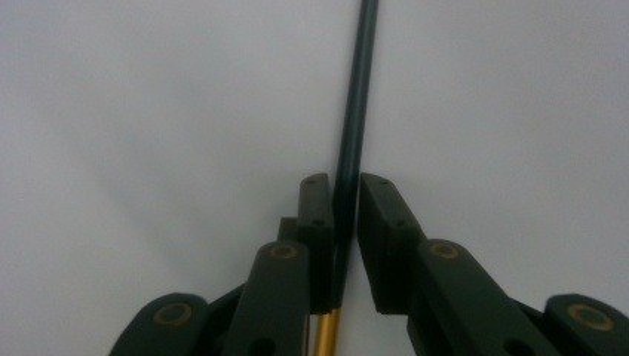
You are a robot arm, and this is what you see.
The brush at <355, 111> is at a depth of 104 millimeters.
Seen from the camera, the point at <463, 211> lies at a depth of 109 millimeters.
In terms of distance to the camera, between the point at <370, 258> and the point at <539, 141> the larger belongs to the point at <539, 141>.
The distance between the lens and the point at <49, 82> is 109 millimeters.
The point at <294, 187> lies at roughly 110 millimeters from the camera.
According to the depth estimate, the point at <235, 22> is 105 millimeters from the camera.
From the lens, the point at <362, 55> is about 102 millimeters away.
